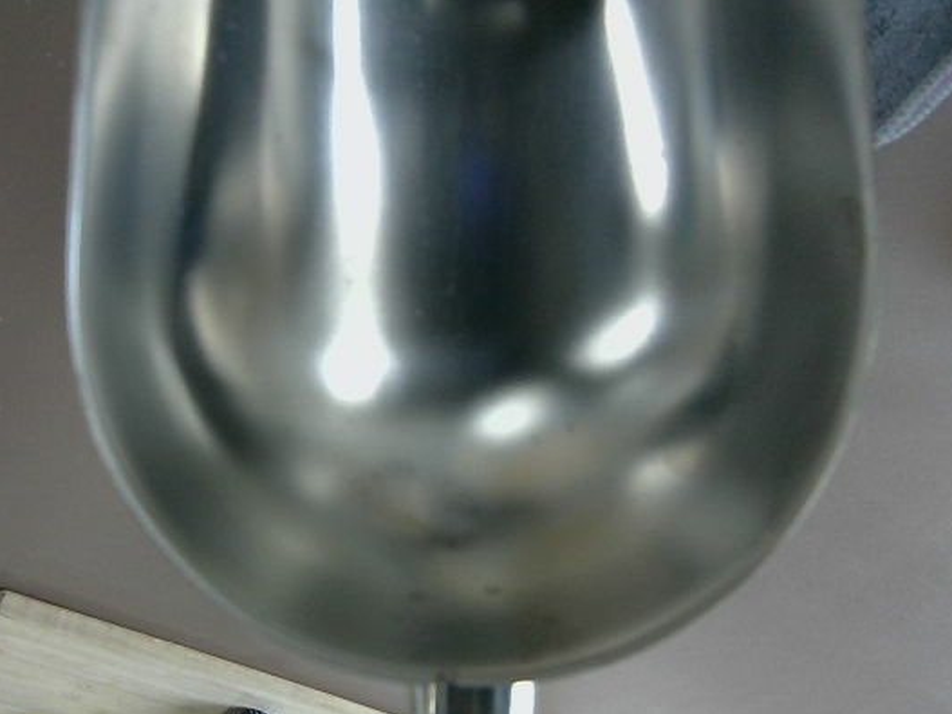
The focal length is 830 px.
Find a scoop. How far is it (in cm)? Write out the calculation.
Location: (468, 268)
Opposite edges: (85, 402), (846, 402)
Span in the image = 846 - 85 = 761 px
Actual span ≈ 16.7 cm
Distance = focal length × actual span / span in the image = 830 × 16.7 / 761 = 18.2 cm
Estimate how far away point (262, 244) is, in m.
0.175
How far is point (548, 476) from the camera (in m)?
0.164
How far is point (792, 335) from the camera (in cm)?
19.3
